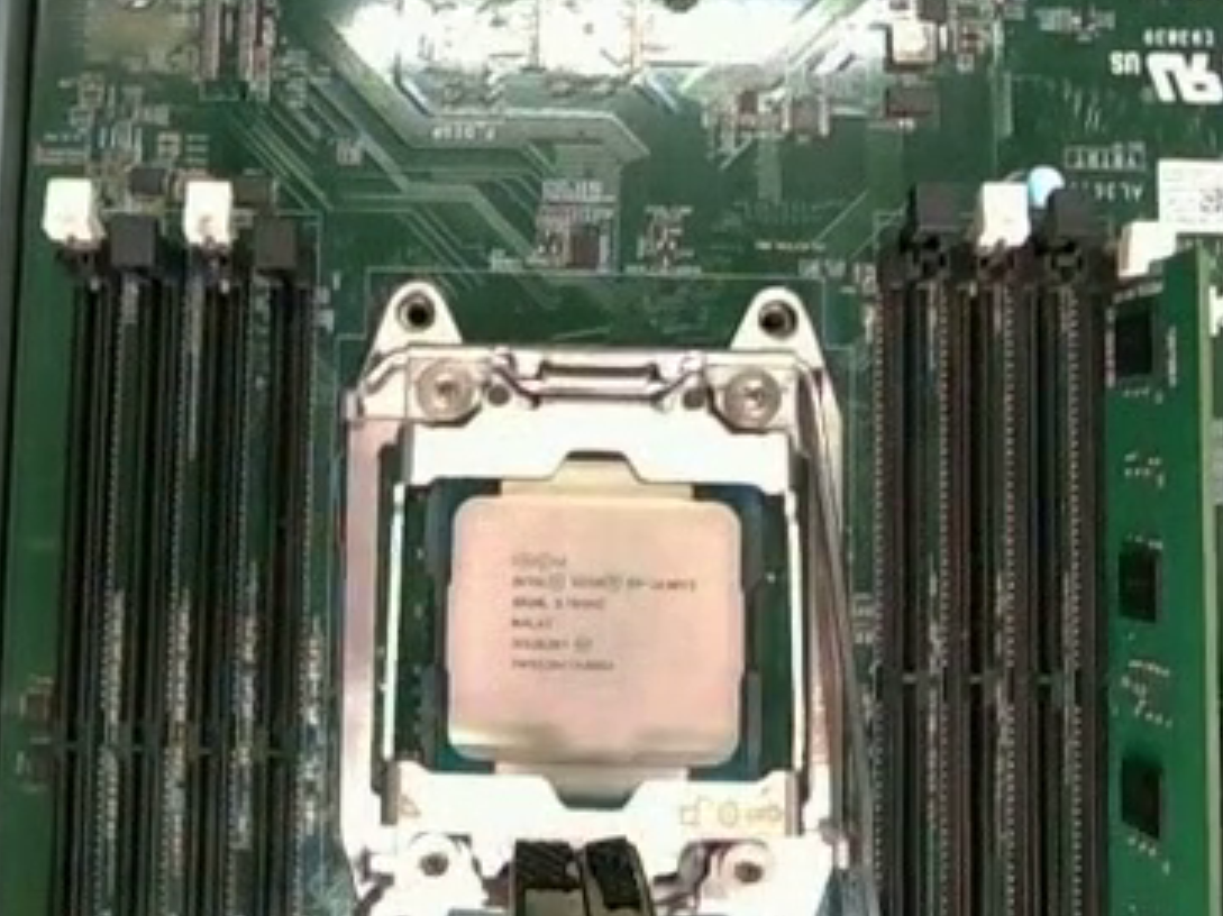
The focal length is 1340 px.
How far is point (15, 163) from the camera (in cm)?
21.0
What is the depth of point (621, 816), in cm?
18.5
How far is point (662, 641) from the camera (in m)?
0.20
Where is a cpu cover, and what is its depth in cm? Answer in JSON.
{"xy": [587, 405], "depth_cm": 20.1}
